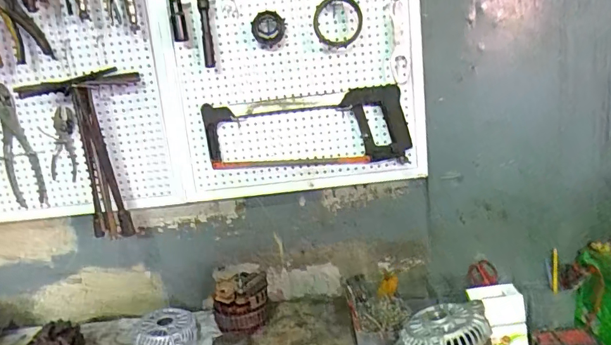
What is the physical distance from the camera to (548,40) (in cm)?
88.4

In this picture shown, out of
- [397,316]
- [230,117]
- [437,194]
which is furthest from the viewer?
[437,194]

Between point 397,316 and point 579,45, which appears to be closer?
point 397,316

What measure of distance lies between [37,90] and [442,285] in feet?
3.06

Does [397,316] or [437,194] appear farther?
[437,194]

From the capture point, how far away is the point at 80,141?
885 mm

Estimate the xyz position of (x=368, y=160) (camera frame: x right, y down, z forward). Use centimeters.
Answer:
(12.7, -2.3, 89.4)

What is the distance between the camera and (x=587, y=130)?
36.39 inches

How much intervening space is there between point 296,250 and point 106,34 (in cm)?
58.8

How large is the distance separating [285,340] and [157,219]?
375mm

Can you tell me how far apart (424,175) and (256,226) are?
0.37 metres

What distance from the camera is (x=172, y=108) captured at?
0.90 metres

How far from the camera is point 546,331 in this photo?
34.50 inches

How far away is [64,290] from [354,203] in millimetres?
688

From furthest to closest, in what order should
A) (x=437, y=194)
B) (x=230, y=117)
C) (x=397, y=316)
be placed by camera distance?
1. (x=437, y=194)
2. (x=230, y=117)
3. (x=397, y=316)

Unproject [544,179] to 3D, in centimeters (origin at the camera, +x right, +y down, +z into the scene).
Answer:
(50.7, 1.4, 95.4)

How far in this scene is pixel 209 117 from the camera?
881 mm

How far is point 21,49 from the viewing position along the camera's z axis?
860mm

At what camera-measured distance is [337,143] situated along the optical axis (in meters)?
0.90

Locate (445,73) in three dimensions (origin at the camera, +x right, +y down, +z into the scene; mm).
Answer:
(279, -197, 893)

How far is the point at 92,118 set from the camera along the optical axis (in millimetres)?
855

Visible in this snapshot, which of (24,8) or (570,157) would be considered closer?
(24,8)

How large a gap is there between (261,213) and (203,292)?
0.24m
